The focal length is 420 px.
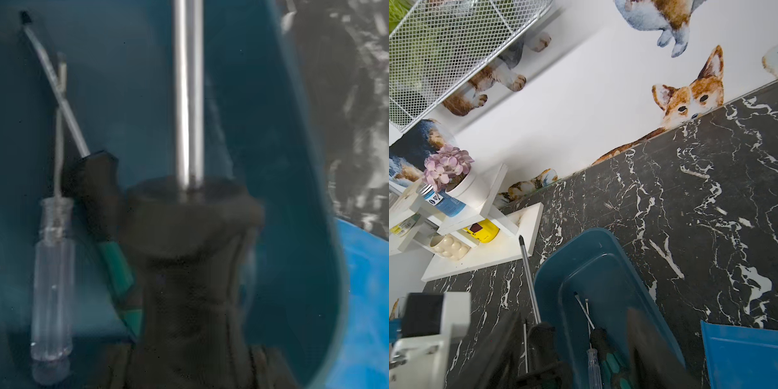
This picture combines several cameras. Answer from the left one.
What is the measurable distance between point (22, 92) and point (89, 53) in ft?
0.131

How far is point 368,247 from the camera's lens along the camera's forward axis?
0.945 ft

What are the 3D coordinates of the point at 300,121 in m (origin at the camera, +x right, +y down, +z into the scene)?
(0.056, -0.037, 0.217)

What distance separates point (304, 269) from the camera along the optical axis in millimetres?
227

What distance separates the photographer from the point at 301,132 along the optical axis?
218mm

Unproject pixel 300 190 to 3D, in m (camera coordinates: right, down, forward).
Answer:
(0.057, -0.004, 0.227)

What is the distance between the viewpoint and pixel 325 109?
0.938 ft

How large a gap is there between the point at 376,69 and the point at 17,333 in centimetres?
28.7

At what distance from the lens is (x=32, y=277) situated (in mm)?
202

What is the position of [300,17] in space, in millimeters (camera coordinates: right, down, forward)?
(76, -119, 285)

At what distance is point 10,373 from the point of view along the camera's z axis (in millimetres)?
197

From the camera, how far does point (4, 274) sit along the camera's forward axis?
7.76 inches

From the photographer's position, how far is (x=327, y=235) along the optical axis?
21.5cm

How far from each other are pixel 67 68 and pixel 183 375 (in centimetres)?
18.1

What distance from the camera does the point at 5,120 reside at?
19.9 centimetres

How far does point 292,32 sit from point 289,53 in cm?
7.4
